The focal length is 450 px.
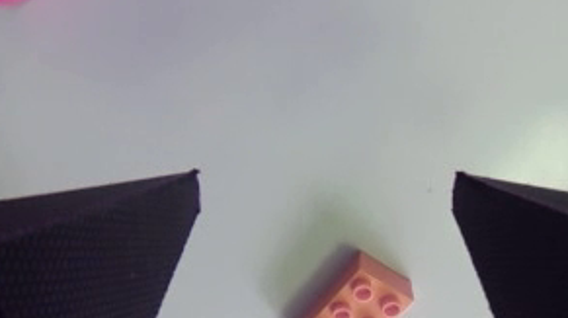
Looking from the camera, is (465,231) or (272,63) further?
(272,63)

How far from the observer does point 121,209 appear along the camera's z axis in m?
0.083

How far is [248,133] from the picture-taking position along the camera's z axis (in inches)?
8.09

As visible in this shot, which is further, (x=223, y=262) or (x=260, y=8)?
(x=223, y=262)

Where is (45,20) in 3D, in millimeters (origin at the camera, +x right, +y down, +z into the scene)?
(-134, -69, 213)

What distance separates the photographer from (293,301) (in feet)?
0.739

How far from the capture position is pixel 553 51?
6.66 inches

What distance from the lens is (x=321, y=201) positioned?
0.681 ft

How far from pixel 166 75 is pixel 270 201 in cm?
7.8

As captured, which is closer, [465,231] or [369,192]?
[465,231]

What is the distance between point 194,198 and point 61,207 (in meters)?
0.051

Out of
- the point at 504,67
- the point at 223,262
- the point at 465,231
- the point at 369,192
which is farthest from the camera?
the point at 223,262

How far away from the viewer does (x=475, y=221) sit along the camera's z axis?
103 millimetres

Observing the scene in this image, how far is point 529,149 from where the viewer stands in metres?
0.183

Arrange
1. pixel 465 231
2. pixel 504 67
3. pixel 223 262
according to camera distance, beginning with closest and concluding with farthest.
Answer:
pixel 465 231, pixel 504 67, pixel 223 262

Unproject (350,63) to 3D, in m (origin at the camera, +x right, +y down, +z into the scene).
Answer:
(0.029, -0.041, 0.188)

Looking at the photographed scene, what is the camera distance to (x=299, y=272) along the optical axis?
22.0 cm

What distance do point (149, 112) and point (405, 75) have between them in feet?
0.404

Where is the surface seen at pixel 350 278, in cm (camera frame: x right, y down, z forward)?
(2.9, 5.5, 19.9)

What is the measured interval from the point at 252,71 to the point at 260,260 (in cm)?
9.4

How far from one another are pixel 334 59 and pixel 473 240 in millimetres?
110

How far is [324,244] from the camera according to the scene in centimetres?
21.3

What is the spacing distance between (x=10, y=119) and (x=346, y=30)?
8.05 inches
